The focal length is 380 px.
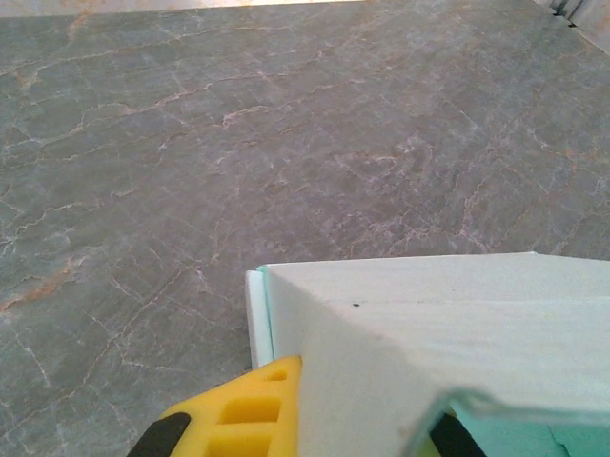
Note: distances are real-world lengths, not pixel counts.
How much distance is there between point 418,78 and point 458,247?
18.3 cm

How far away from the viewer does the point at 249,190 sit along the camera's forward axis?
0.24m

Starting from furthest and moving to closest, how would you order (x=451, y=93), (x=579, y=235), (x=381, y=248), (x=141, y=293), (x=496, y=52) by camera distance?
1. (x=496, y=52)
2. (x=451, y=93)
3. (x=579, y=235)
4. (x=381, y=248)
5. (x=141, y=293)

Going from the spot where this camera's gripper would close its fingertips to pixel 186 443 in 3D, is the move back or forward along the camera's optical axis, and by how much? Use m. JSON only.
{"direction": "back", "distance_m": 0.038}

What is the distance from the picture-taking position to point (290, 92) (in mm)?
299

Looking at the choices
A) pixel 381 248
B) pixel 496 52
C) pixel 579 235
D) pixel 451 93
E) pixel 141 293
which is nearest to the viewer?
pixel 141 293

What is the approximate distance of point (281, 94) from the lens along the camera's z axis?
0.30 meters

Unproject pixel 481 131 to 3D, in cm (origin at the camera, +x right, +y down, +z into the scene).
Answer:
(15.3, -8.2, 31.4)

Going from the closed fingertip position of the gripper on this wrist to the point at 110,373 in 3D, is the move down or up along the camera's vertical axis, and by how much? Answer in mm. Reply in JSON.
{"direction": "down", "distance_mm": 30}

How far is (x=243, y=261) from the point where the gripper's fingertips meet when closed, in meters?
0.12

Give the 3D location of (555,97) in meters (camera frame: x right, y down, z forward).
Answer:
(0.251, -0.130, 0.366)

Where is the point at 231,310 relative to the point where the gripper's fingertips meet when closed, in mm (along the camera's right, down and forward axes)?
(-37, 7, 98)

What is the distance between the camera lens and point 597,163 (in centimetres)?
31.6

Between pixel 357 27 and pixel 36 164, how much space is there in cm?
31.4

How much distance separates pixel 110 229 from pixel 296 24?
10.73 inches

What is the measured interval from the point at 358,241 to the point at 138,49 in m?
0.23

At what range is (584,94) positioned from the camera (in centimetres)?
38.0

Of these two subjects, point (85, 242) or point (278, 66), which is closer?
point (85, 242)

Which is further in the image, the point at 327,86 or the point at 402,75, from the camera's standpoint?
the point at 402,75

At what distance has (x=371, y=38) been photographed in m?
0.37

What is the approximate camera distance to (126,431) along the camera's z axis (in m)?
0.15

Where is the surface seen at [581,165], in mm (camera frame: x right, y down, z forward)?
(236, -54, 311)

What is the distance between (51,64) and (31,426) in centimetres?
24.5

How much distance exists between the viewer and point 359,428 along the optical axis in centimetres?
5.9

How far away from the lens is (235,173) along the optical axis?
243mm

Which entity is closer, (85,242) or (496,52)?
(85,242)

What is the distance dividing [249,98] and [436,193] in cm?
15.6
